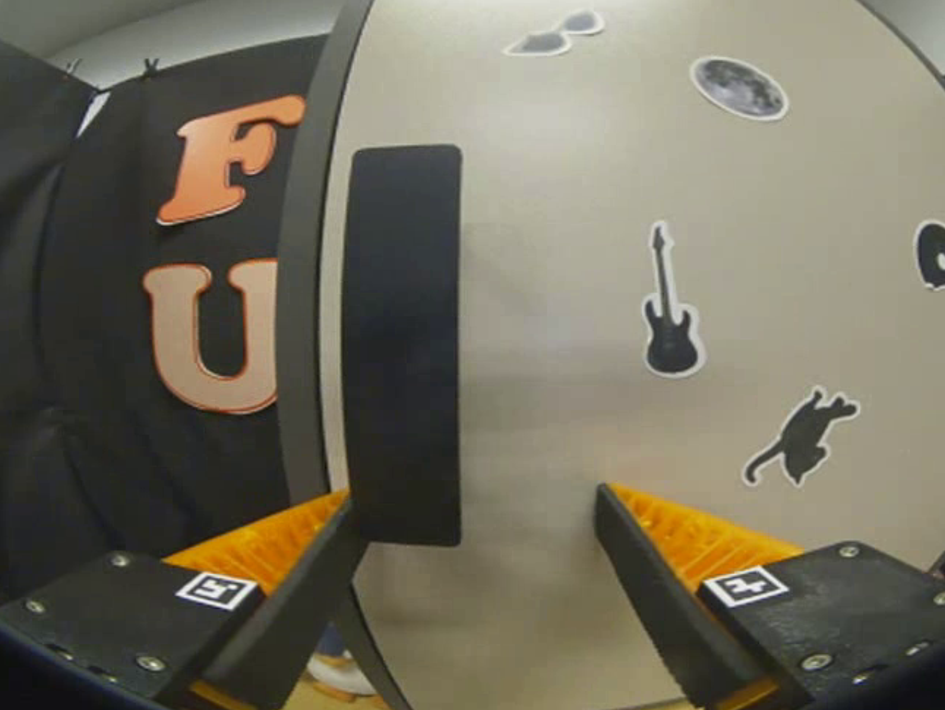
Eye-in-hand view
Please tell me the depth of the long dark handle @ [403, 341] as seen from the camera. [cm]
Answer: It's about 11.9 centimetres away.
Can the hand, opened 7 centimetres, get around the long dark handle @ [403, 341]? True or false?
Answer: true
